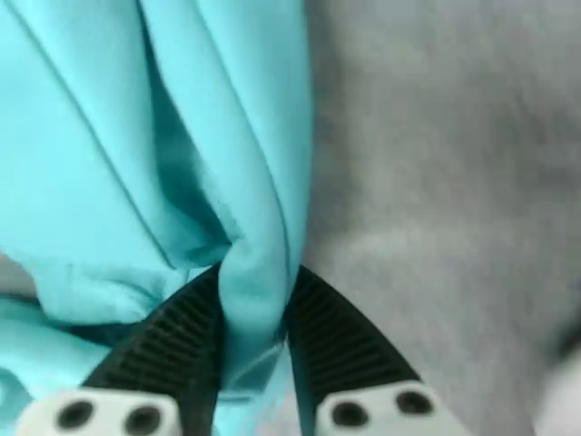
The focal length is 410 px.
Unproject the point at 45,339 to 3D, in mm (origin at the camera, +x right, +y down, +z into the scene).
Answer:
(-79, 41, 136)

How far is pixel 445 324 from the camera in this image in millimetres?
152

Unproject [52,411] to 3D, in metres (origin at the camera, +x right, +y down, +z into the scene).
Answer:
(-0.041, 0.034, 0.072)

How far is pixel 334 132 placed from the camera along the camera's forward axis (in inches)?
4.39

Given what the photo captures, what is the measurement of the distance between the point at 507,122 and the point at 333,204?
0.051 meters

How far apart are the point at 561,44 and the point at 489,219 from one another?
5.0 cm

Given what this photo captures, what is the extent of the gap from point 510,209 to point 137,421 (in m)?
0.112

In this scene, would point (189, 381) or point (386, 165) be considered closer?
point (189, 381)

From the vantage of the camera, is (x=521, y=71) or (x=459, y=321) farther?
(x=459, y=321)

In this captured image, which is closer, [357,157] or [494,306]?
[357,157]

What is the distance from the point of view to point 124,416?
0.072 meters

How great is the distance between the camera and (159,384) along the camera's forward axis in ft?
0.273

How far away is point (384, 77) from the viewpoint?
103 mm

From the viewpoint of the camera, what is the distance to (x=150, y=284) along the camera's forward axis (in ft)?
0.445

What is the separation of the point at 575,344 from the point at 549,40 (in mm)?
118

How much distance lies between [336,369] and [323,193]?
5.2cm

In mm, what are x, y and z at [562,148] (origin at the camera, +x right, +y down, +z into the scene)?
(75, -18, 112)

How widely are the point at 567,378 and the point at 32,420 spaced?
15.8 centimetres

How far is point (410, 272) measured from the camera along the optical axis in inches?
5.44

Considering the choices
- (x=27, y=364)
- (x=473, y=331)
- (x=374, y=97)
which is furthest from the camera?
(x=473, y=331)

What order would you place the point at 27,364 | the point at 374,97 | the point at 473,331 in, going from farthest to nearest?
the point at 473,331 → the point at 27,364 → the point at 374,97

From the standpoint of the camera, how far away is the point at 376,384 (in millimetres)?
84

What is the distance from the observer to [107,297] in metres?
0.137
